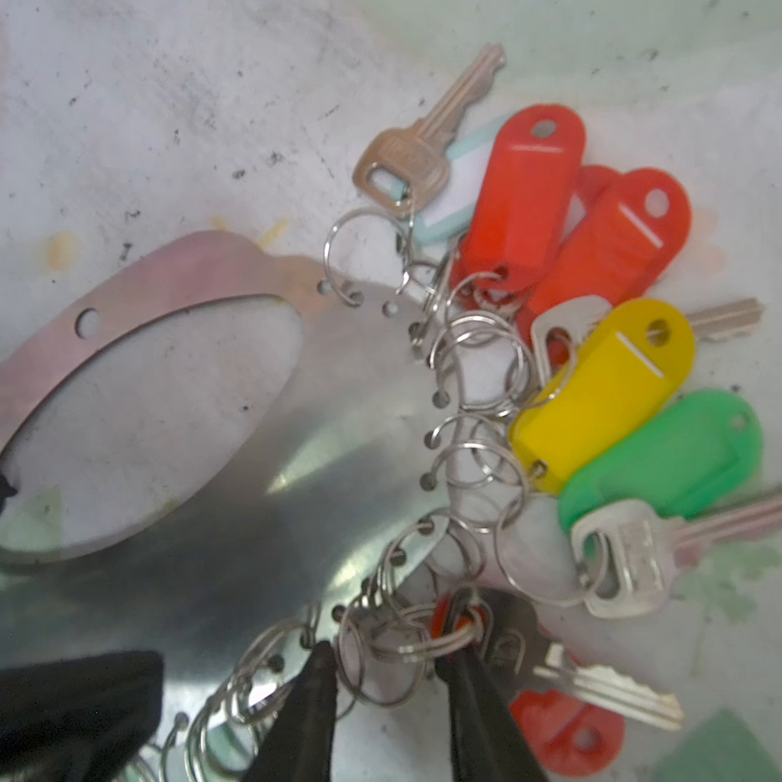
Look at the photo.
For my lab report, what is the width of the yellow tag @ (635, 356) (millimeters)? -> 19 mm wide.
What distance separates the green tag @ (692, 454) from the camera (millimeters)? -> Roughly 98 mm from the viewpoint.
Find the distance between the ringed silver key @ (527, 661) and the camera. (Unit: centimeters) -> About 10.0 cm from the camera.
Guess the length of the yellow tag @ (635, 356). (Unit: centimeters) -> Looks like 4.7 cm.
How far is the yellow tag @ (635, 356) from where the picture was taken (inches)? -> It's roughly 3.9 in from the lens.
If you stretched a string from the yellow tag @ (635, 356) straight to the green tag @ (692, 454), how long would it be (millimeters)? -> Close to 24 mm.
